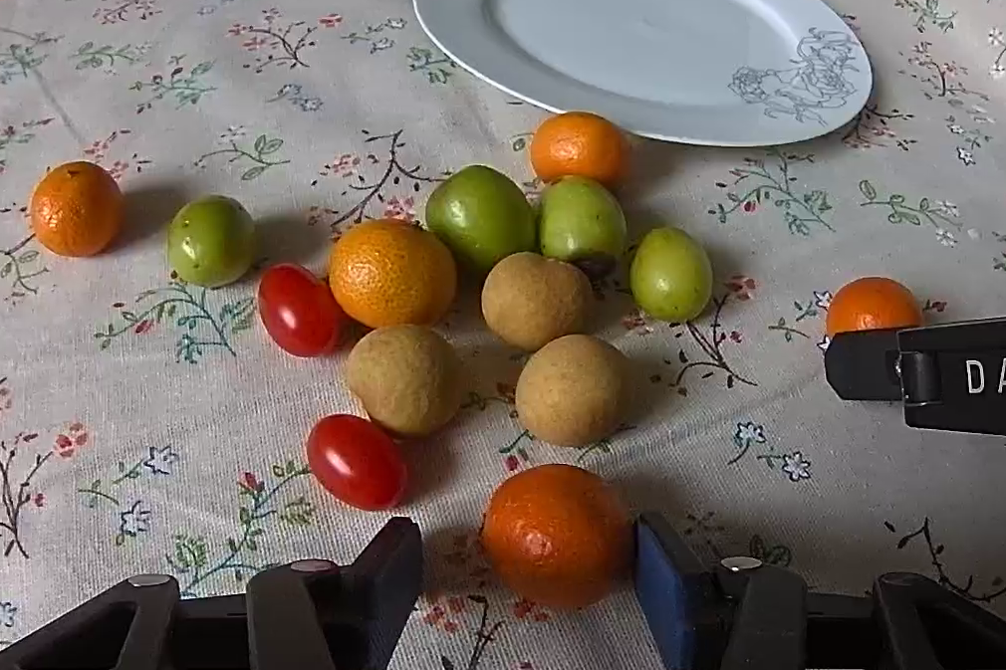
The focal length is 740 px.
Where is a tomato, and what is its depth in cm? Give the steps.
Position in the image: (356, 459)
Opposite edges: (314, 428), (402, 498)
Size in pixels = sqrt((402 - 314)^2 + (498 - 428)^2) = 112 px
True size ≈ 2.7 cm
Distance from the camera = focal length * true size / size in pixels = 740 * 2.7 / 112 = 17.8 cm
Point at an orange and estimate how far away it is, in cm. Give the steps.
Position in the image: (555, 536)
Opposite edges: (503, 482), (610, 589)
Size in pixels = sqrt((610 - 503)^2 + (589 - 482)^2) = 151 px
True size ≈ 3.1 cm
Distance from the camera = focal length * true size / size in pixels = 740 * 3.1 / 151 = 15.2 cm
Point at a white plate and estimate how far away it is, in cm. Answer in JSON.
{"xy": [665, 32], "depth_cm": 30.7}
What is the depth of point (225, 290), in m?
0.211
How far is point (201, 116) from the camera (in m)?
0.262
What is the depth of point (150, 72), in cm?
28.0
